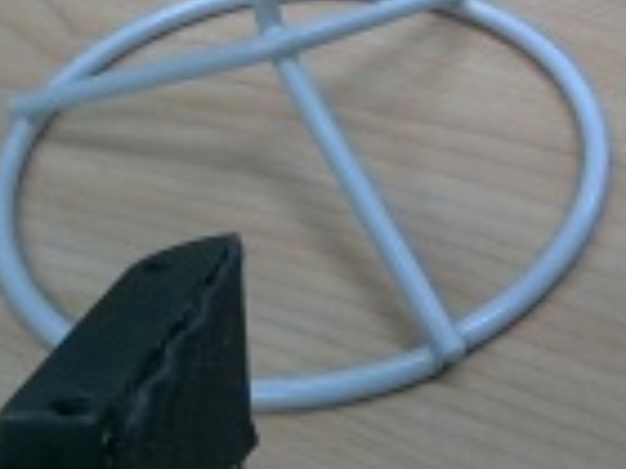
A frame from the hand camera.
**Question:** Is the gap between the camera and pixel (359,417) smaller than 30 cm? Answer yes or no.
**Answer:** yes

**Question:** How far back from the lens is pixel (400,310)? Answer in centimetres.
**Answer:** Somewhere near 19.0 cm.

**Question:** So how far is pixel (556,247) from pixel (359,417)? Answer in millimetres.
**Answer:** approx 52 mm

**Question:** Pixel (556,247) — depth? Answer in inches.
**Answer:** Looks like 7.5 in.

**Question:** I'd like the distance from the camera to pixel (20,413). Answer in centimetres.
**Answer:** Looks like 6.9 cm.

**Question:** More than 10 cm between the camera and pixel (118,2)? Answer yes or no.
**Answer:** yes

